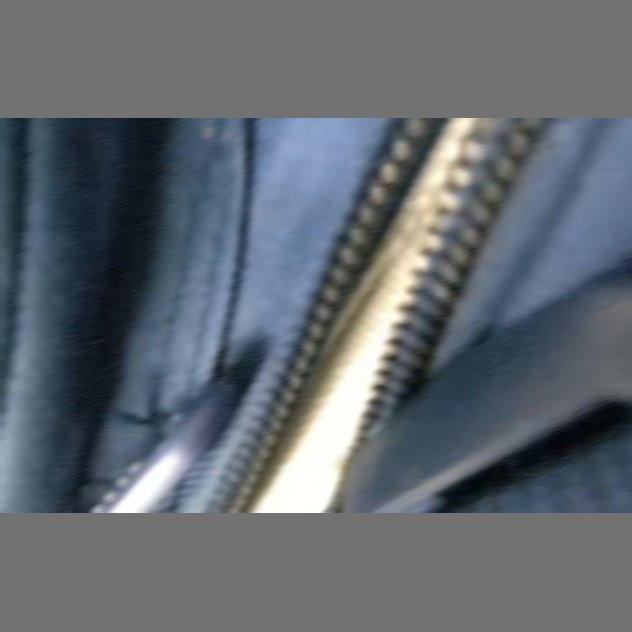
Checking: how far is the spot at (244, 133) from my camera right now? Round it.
Judging by eye, the spot at (244, 133) is 6 centimeters from the camera.

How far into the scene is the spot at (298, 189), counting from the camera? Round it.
From where the picture was taken, the spot at (298, 189) is about 6 centimeters away.

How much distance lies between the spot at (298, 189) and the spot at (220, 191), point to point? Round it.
The distance of the spot at (298, 189) from the spot at (220, 191) is about 1 centimeter.

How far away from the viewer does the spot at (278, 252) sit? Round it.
The camera is separated from the spot at (278, 252) by 6 centimeters.

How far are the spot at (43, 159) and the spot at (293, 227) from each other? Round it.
The distance separating the spot at (43, 159) and the spot at (293, 227) is roughly 3 centimeters.

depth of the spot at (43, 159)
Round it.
The picture puts the spot at (43, 159) at a depth of 6 centimeters.

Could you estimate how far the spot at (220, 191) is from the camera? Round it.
Seen from the camera, the spot at (220, 191) lies at a depth of 6 centimeters.

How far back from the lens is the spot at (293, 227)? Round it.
Measured from the camera, the spot at (293, 227) is 6 centimeters away.

